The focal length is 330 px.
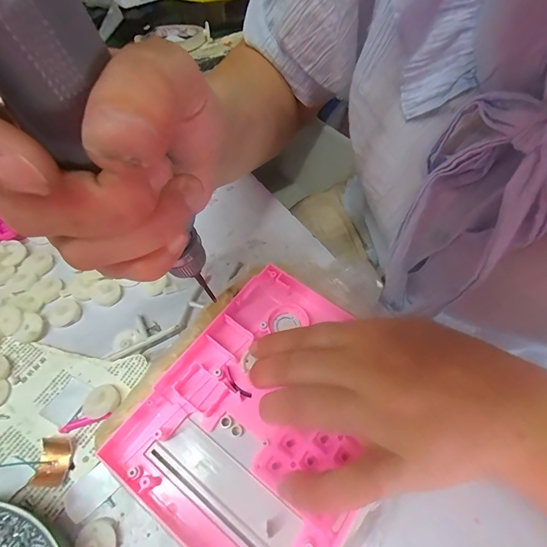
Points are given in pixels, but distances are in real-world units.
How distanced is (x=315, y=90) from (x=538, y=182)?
20.4 centimetres

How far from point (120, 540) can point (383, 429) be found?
0.177 metres

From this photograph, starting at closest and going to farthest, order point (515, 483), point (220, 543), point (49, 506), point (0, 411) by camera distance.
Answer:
point (515, 483) → point (220, 543) → point (49, 506) → point (0, 411)

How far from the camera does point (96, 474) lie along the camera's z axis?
21.2 cm

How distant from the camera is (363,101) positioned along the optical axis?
244 mm

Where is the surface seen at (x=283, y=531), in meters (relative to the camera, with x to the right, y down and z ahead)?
(0.005, 0.142, 0.180)

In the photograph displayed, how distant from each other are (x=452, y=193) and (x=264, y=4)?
0.218m

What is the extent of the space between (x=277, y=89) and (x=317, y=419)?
0.898ft

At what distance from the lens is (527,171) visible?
0.161 metres

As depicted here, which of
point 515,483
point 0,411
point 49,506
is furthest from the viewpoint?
point 0,411

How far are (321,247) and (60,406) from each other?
24.7 centimetres

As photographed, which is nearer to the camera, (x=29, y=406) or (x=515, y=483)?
(x=515, y=483)

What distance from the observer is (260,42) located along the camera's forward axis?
28.6 centimetres

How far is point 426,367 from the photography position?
0.156m

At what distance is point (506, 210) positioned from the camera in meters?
0.173

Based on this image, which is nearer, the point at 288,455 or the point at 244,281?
the point at 288,455

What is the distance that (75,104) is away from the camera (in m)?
0.086

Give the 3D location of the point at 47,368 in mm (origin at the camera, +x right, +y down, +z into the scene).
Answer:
(-168, 71, 243)

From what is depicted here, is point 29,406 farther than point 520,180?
Yes

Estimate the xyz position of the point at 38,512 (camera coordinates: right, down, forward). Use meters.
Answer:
(-0.145, 0.147, 0.201)

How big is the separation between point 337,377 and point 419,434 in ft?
0.138

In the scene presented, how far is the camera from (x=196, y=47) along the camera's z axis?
464 mm

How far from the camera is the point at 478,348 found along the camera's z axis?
17.1 cm
